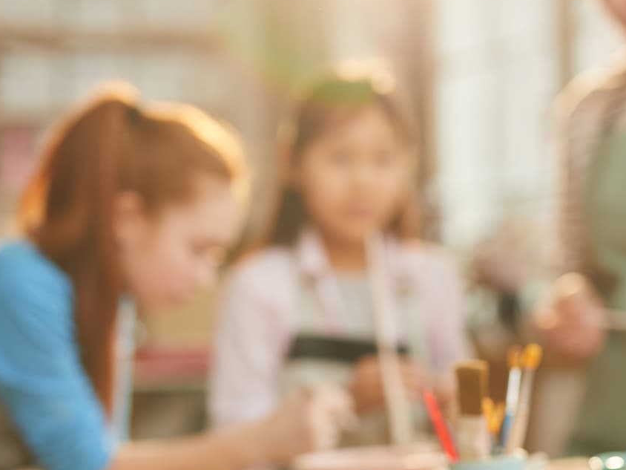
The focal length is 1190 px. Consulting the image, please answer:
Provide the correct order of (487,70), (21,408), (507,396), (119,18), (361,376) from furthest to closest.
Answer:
(119,18)
(487,70)
(361,376)
(21,408)
(507,396)

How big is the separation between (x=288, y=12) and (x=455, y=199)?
1.14m

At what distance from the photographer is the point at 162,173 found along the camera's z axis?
5.59 ft

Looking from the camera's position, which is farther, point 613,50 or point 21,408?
point 613,50

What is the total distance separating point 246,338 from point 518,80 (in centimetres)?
223

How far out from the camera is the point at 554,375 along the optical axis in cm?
348

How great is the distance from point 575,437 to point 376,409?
1.06 feet

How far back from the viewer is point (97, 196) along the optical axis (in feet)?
5.46

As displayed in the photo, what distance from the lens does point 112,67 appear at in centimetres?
497

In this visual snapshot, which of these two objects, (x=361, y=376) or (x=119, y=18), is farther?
(x=119, y=18)

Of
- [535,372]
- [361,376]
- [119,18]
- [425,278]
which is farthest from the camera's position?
[119,18]

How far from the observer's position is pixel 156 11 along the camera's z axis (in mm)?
5010

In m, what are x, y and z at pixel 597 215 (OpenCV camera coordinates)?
(0.43, -0.03, 1.90)

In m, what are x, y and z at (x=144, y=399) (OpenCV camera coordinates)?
(-0.44, 0.43, 3.05)

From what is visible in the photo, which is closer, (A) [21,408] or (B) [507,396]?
(B) [507,396]

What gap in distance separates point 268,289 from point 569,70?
77.2 inches

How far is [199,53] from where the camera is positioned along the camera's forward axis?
5.21 metres

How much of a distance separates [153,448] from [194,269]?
0.29 m

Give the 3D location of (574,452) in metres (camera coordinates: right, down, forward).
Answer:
(0.41, 0.34, 1.91)

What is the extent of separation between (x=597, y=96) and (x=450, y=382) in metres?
0.51

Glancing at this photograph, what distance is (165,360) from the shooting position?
3476 mm

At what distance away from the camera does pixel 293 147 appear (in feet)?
7.13

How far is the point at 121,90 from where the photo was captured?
1764mm
